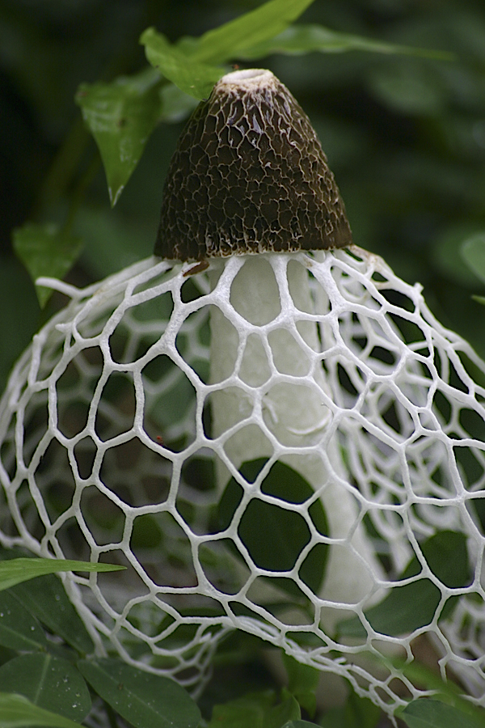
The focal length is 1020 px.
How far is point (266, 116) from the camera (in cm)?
18.9
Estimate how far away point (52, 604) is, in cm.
19.9
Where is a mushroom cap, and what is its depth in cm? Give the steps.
Location: (250, 177)
Edge pixels: (232, 253), (272, 74)
Size in pixels = √((272 - 232)² + (253 - 74)²) = 183 px
True size ≈ 3.4 cm
Depth = focal length · true size / size in pixels = 1020 · 3.4 / 183 = 19.0 cm
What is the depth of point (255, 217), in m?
0.189
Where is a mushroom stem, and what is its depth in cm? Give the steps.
Location: (284, 404)
Edge pixels: (239, 259), (349, 602)
Size in pixels = √((349 - 239)² + (602 - 259)²) = 360 px
True size ≈ 7.3 cm
Depth = focal length · true size / size in pixels = 1020 · 7.3 / 360 = 20.7 cm
